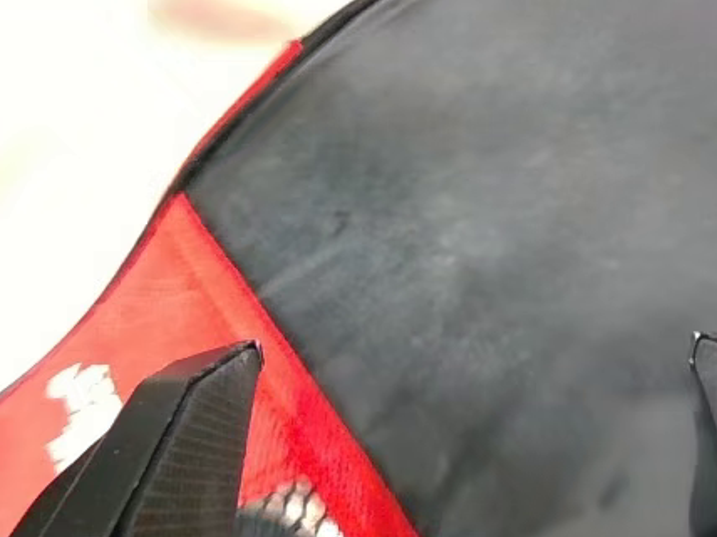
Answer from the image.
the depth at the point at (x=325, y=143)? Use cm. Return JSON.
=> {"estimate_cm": 15.6}
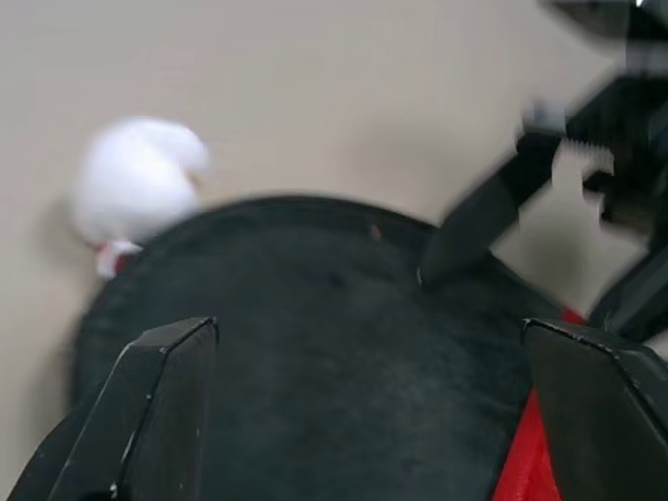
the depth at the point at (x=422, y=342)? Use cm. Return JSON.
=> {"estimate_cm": 22.7}
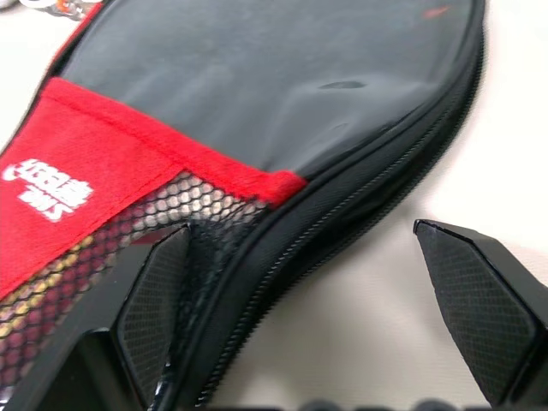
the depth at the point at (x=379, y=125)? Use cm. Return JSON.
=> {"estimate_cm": 10.6}
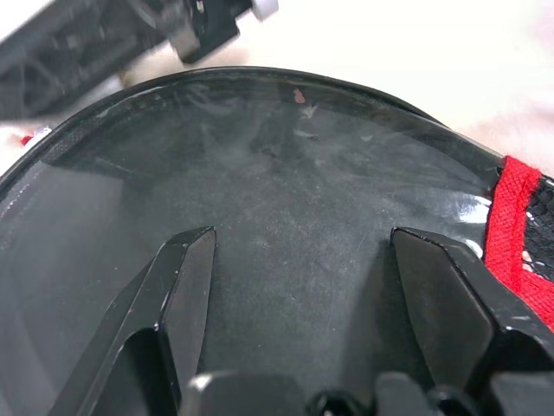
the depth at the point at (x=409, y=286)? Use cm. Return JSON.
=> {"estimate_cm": 9.0}
